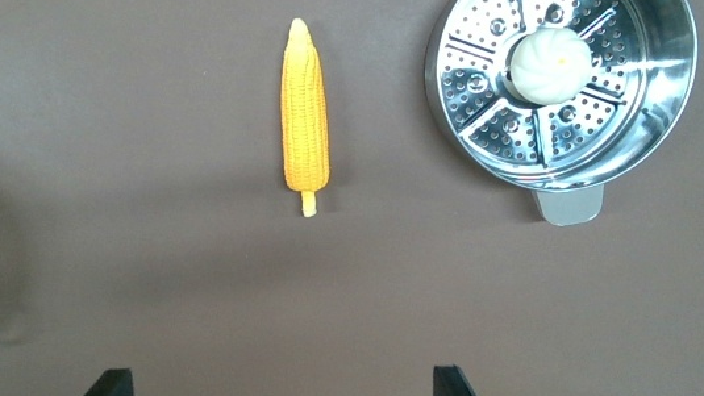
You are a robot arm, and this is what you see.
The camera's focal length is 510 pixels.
[request] Say how far the tool tip is from the corn at (x=303, y=88). I need it in cm.
[reply] 39.3
